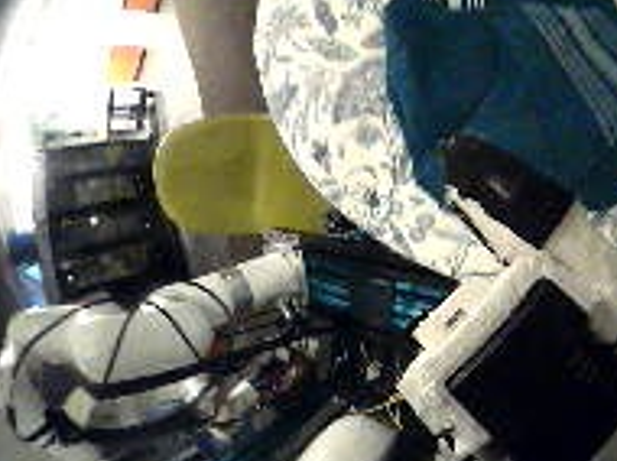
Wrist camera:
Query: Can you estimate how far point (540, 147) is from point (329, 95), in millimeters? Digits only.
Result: 284
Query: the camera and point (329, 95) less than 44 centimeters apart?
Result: Yep.
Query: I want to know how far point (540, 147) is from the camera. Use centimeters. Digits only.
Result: 13.8
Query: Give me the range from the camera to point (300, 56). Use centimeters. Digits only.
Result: 35.5
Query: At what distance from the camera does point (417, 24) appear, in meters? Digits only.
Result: 0.186
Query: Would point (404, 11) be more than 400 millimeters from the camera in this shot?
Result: Nope.
